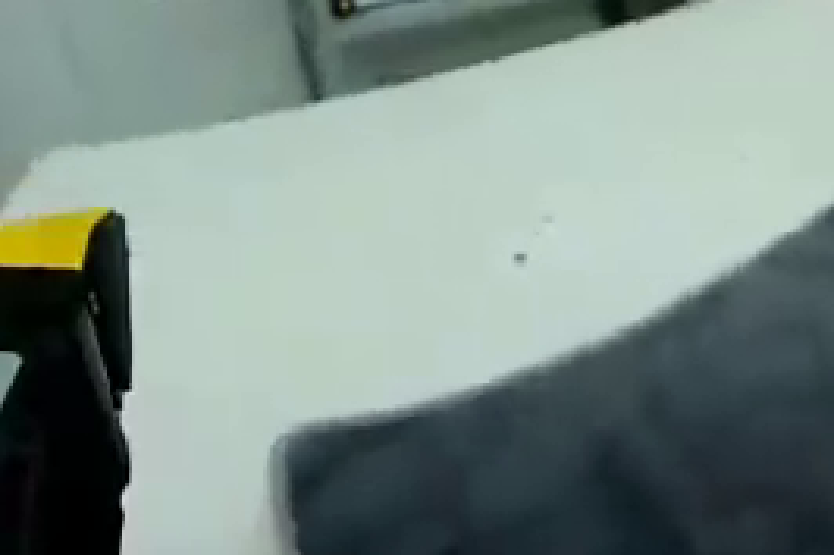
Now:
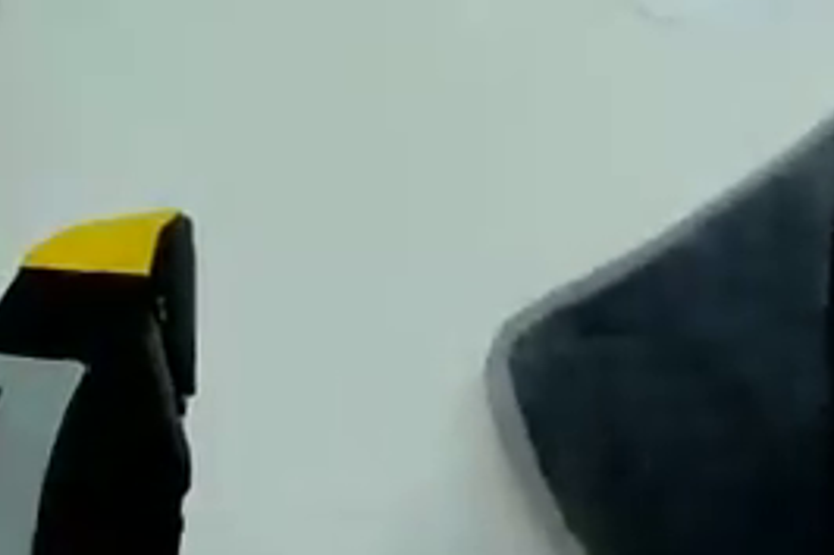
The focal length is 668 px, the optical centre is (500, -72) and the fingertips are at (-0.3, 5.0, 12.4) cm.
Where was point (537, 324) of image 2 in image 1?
[317, 434]
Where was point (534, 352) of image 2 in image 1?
[309, 452]
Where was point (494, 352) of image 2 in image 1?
[278, 446]
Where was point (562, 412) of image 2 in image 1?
[321, 497]
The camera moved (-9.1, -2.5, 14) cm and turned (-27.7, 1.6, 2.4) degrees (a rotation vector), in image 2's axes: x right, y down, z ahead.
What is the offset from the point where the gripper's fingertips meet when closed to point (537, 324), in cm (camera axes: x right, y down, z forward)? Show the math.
Same point in image 1: (317, 434)
Lens distortion: too large to triangulate
Depth ≈ 19.6 cm
Right of the camera ≈ 1.3 cm
Down from the camera ≈ 13.4 cm
Offset = (right, down, depth) - fingertips = (1.3, 13.4, 19.6) - (-0.3, 5.0, 12.4) = (1.6, 8.4, 7.2) cm
Would closing now pinch that exact spot? no
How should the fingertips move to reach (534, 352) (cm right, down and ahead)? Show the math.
Same point in image 1: (309, 452)
Lens distortion: too large to triangulate
Depth ≈ 18.7 cm
Right of the camera ≈ 1.1 cm
Down from the camera ≈ 14.0 cm
Offset = (right, down, depth) - fingertips = (1.1, 14.0, 18.7) - (-0.3, 5.0, 12.4) = (1.4, 9.0, 6.3) cm
Would closing now pinch that exact spot? no
